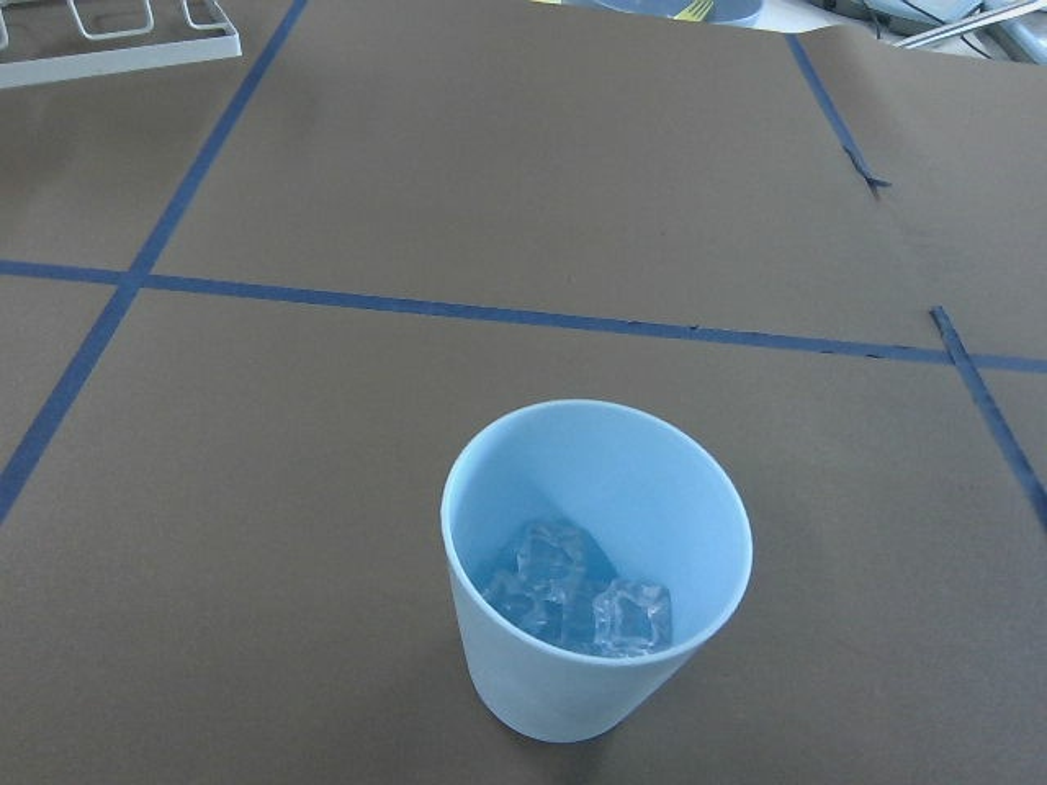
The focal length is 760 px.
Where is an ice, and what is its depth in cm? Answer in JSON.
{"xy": [633, 609], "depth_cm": 23.0}
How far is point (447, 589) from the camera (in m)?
0.264
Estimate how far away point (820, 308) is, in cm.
39.4
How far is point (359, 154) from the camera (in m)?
0.448
